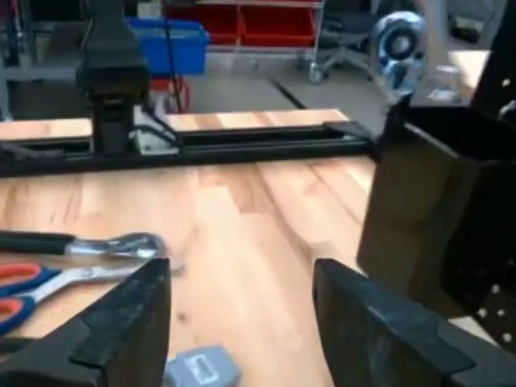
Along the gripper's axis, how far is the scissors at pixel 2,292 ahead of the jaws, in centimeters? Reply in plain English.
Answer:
The approach depth from the fingertips to the scissors at pixel 2,292 is about 23.9 centimeters.
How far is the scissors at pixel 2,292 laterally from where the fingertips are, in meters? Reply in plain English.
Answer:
Centering the tool tip on the scissors at pixel 2,292 calls for a sideways translation of 0.181 meters left.
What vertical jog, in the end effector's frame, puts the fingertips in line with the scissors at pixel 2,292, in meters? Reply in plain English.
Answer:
The up/down offset of the scissors at pixel 2,292 from the tool axis, in the tool frame, is 0.158 meters down.
